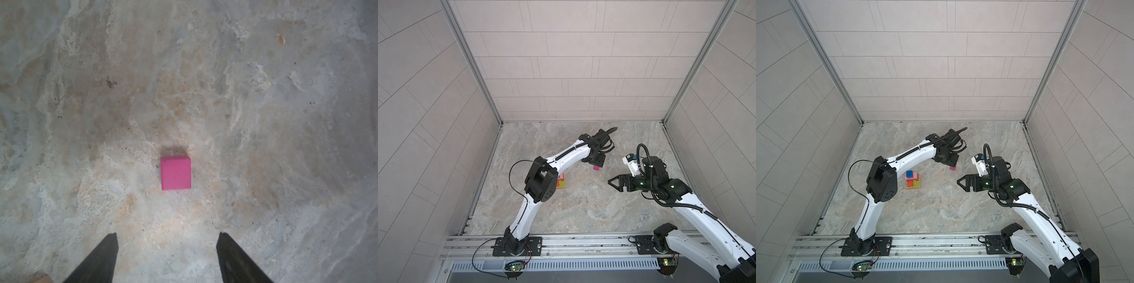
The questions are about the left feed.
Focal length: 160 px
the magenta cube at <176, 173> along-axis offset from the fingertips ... 6.8 cm
